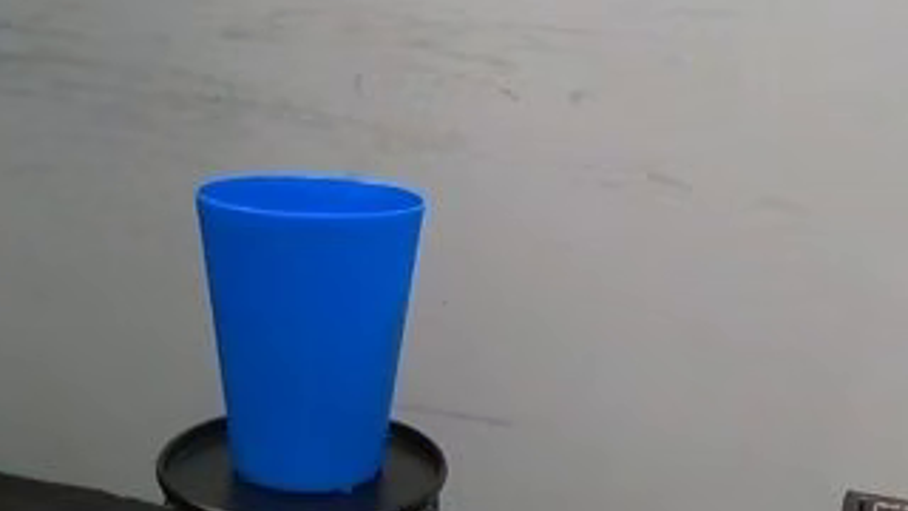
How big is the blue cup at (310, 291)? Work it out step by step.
Real size: about 9.4 cm
Edge pixels: (310, 177), (310, 489)
Apparent size = 489 - 177 = 312 px
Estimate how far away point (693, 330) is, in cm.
72.5
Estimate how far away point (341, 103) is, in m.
0.73
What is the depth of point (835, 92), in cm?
66.1
